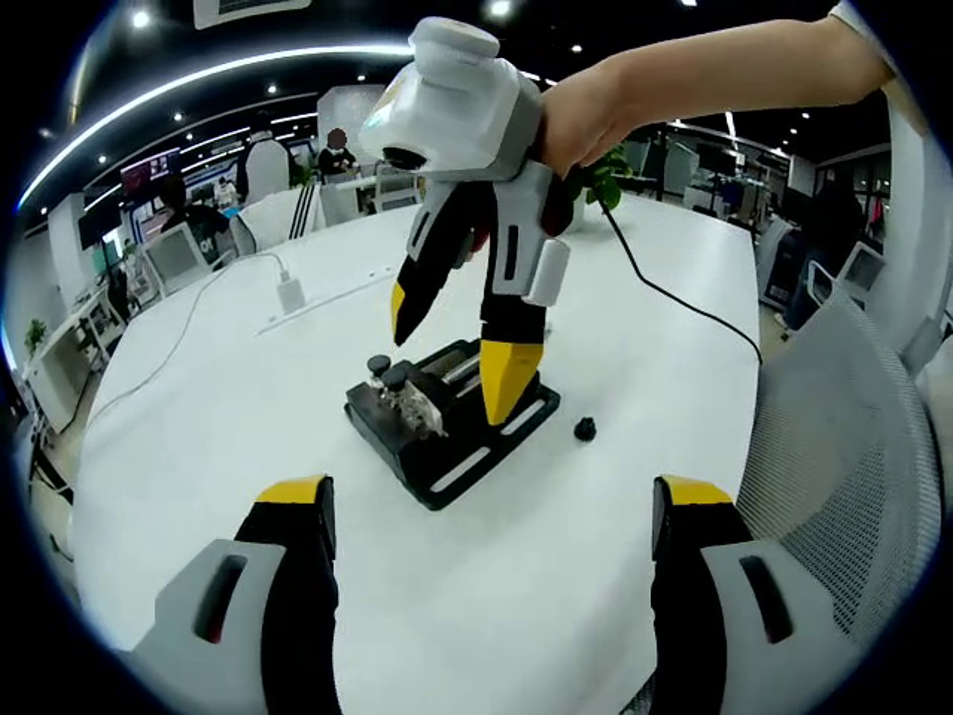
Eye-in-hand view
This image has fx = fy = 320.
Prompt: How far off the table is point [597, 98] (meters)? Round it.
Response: Its height is 0.24 m.

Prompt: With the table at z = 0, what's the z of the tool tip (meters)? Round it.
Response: The tips are 0.09 m up.

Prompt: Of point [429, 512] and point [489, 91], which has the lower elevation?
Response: Point [429, 512] is lower.

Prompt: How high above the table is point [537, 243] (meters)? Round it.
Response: Its height is 0.16 m.

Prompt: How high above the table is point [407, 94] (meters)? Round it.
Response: It's 0.23 m up.

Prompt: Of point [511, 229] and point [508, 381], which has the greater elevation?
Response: It's point [511, 229].

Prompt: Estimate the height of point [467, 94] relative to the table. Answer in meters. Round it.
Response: It's 0.23 m up.

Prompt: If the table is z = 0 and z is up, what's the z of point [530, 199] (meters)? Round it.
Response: It's 0.18 m up.

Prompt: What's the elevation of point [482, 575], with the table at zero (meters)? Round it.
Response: It's 0.00 m up.

